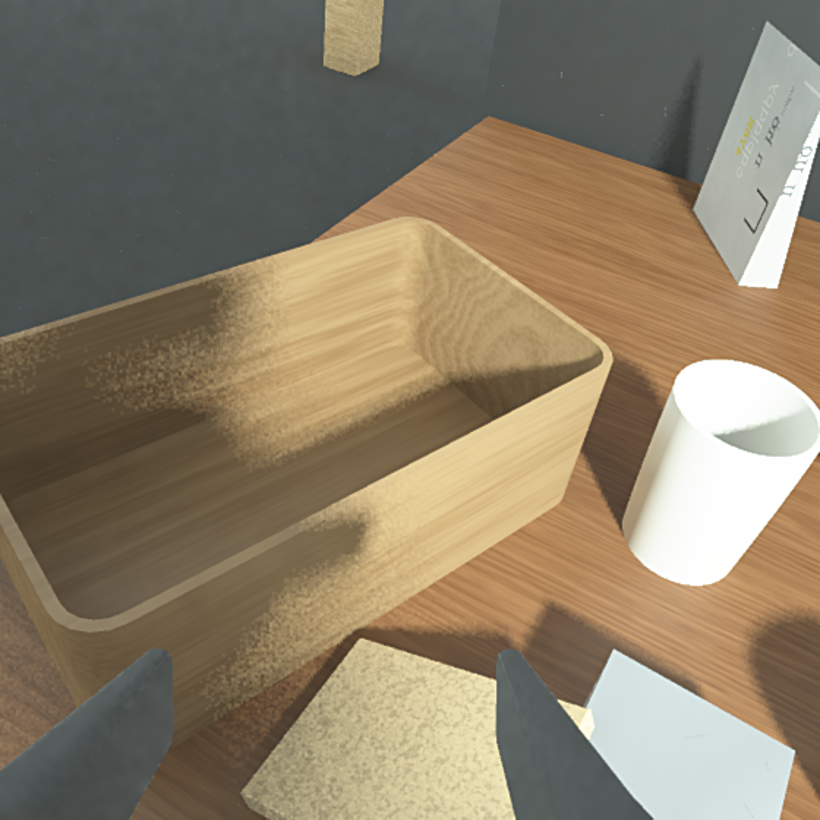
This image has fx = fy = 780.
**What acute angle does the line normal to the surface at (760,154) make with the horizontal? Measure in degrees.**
0

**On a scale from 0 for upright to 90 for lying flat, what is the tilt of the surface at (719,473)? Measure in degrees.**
1

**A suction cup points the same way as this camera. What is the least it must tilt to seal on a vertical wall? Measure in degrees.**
42

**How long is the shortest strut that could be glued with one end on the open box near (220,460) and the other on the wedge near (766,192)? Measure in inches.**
8

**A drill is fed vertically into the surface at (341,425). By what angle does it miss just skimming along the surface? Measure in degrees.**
90

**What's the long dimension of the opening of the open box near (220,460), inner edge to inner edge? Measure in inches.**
8

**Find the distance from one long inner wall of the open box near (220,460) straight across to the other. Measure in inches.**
5

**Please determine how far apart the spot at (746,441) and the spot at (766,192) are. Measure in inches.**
8

